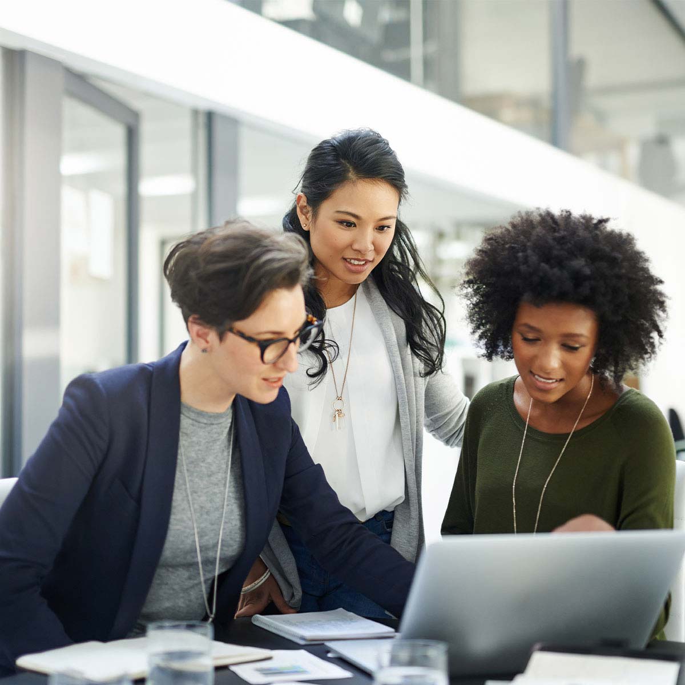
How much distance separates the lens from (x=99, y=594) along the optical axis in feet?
5.03

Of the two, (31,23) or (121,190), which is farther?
(121,190)

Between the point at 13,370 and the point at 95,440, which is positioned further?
the point at 13,370

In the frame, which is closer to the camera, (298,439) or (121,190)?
(298,439)

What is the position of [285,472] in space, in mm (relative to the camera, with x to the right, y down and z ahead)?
(-110, 252, 1726)

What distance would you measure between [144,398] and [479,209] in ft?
18.3

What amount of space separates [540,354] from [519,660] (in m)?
0.55

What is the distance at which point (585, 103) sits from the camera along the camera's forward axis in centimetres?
707

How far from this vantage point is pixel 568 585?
1.20m

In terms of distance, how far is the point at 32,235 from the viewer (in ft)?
9.71

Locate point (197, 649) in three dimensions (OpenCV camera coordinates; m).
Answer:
(-0.18, 0.38, 1.10)

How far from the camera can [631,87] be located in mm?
7738

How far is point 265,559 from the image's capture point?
74.5 inches

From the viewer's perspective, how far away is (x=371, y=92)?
4430mm

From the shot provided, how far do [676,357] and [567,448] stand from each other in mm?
6162

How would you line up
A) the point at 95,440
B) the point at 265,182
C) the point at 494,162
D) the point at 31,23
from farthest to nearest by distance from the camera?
1. the point at 265,182
2. the point at 494,162
3. the point at 31,23
4. the point at 95,440

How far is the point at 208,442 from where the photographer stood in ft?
5.32

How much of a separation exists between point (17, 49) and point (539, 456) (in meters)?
2.20

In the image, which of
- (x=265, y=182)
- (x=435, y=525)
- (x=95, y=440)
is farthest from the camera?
(x=265, y=182)

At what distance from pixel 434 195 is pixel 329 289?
15.0ft

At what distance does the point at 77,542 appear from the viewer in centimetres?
154

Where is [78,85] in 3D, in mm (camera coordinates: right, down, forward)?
(-1003, -975, 3383)

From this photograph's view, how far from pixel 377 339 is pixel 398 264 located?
0.63ft
